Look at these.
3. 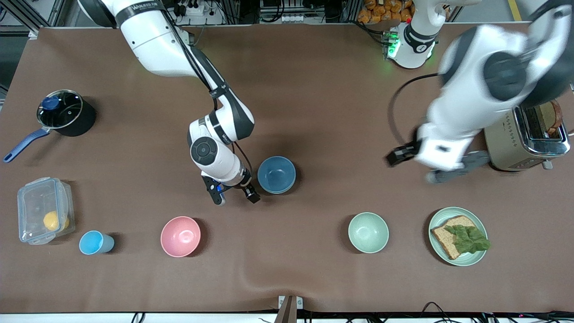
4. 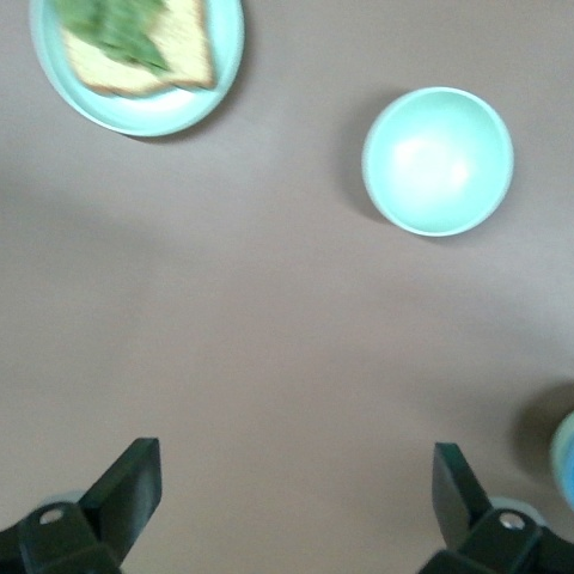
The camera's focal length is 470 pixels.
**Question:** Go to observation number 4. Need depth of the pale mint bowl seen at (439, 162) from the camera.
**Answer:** ~47.1 centimetres.

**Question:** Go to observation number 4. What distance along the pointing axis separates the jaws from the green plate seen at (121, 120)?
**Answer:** ~32.6 centimetres.

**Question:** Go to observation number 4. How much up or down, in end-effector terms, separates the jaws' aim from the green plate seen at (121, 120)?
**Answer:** Up: 21.0 centimetres.

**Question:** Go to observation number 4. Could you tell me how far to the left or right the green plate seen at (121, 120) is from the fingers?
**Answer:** Left: 20.0 centimetres.

